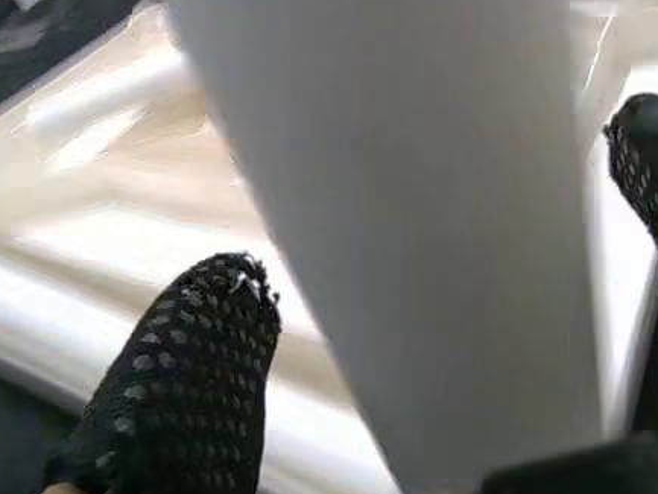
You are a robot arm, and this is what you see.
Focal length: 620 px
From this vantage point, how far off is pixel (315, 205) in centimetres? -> approx. 8.5 cm
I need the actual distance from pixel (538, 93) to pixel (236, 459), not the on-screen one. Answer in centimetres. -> approx. 6.3 cm
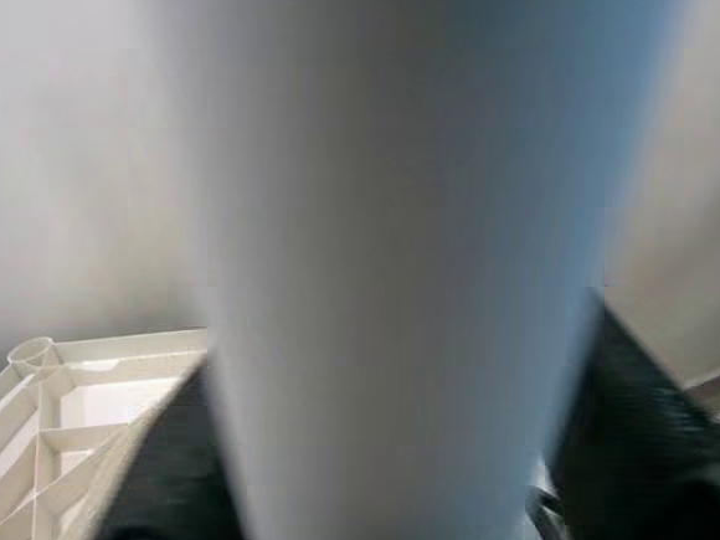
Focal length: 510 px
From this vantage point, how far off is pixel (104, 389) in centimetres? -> approx. 61.9 cm
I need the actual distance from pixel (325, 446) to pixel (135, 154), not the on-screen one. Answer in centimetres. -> approx. 67.6 cm
